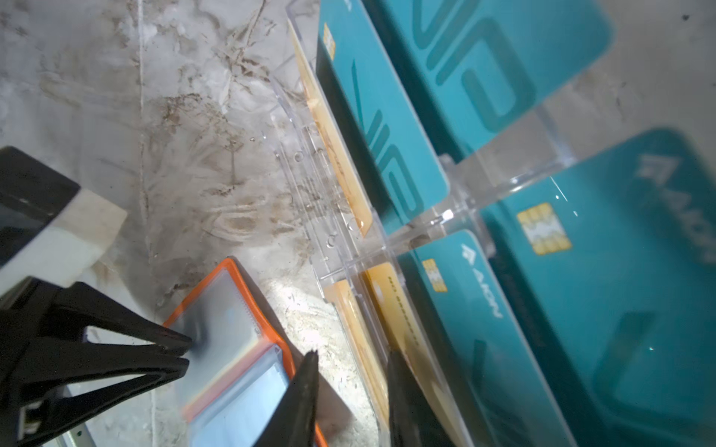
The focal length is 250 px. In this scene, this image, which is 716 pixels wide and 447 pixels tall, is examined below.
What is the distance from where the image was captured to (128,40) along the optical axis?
235 millimetres

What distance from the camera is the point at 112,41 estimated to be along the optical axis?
9.52 inches

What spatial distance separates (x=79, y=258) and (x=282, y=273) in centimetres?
10.0

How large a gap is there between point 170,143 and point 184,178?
3.3 cm

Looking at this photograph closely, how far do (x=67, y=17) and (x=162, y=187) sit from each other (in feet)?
0.739

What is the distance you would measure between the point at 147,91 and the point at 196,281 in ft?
0.550

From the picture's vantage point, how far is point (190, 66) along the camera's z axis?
0.213 metres

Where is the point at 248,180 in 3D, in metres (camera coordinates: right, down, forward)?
(-0.081, -0.029, 0.191)

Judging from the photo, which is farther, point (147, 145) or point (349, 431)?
point (147, 145)

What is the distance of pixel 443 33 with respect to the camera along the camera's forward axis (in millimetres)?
63

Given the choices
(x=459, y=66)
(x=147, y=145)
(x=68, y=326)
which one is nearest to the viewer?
(x=459, y=66)

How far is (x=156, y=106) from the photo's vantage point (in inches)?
8.72

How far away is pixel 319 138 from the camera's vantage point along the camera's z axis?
0.177 m

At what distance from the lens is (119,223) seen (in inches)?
4.79

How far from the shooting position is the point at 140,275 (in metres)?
0.216

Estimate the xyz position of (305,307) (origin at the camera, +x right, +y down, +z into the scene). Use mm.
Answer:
(-33, 56, 173)
